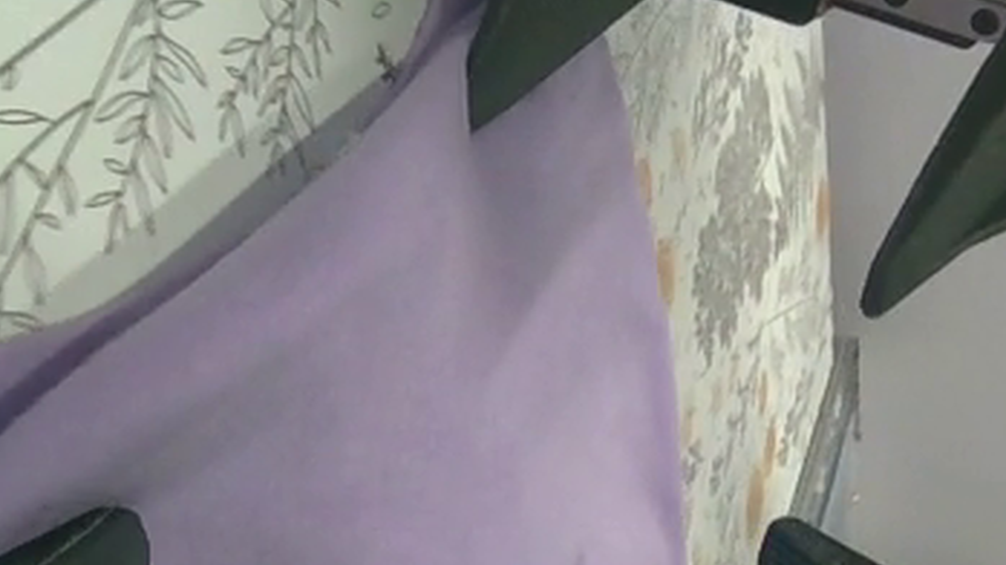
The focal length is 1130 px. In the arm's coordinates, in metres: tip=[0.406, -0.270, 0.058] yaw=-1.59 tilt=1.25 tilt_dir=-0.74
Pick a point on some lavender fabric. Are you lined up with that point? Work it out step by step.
Lavender fabric: pixel (387, 430)
Where the gripper would land if it went straight down: (220, 512)
Offset right in the image ≈ 0.045 m
Offset up in the image ≈ 0.008 m
Image right, in the arm's axes = (cos(yaw), sin(yaw)) = (cos(-1.59), sin(-1.59)) = (-0.019, -1.000)
Image up, in the arm's axes = (-sin(yaw), cos(yaw)) = (1.000, -0.019)
Move = offset right × image right + offset up × image up = 0.045 × (-0.019, -1.000) + 0.008 × (1.000, -0.019) = (0.007, -0.045) m
Goal = tip + move = (0.406, -0.270) + (0.007, -0.045) = (0.413, -0.315) m
Distance to move = √(0.007² + (-0.045)²) = 0.046 m
Lined up (within 0.02 m)? 0.046 ≥ 0.02, so no
